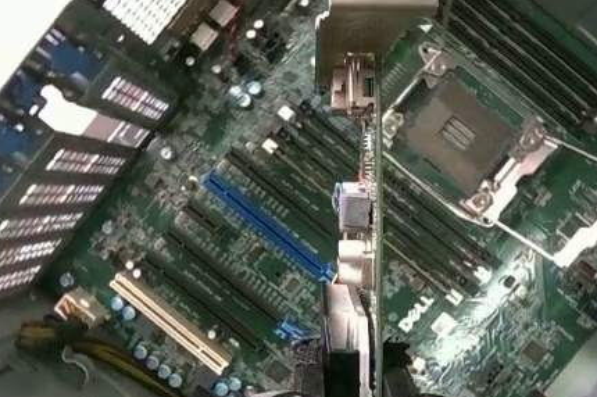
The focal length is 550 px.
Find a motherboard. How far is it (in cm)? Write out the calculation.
Location: (532, 199)
Endpoints: (172, 53), (568, 361)
Size in the image = sqrt((568 - 172)^2 + (361 - 53)^2) = 502 px
True size: about 30.3 cm
Distance from the camera = focal length * true size / size in the image = 550 * 30.3 / 502 = 33.2 cm
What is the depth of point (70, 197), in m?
0.29
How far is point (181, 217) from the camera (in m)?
0.33
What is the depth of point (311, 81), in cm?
33.2
